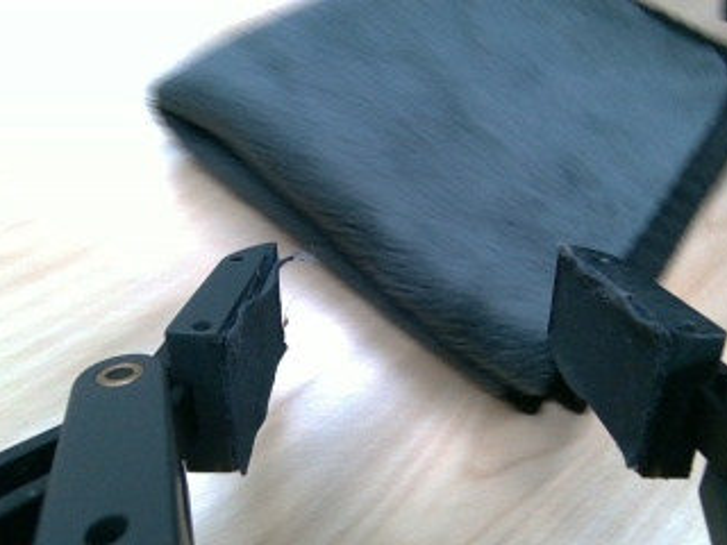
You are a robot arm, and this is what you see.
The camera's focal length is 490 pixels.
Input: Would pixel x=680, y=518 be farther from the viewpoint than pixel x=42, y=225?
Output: no
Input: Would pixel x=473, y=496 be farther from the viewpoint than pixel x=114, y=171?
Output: no
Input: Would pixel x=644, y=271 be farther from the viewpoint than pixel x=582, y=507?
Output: yes
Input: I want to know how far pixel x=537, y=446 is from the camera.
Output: about 124 mm
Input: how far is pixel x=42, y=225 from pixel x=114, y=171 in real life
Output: about 27 mm
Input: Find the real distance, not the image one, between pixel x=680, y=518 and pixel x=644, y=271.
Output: about 66 mm
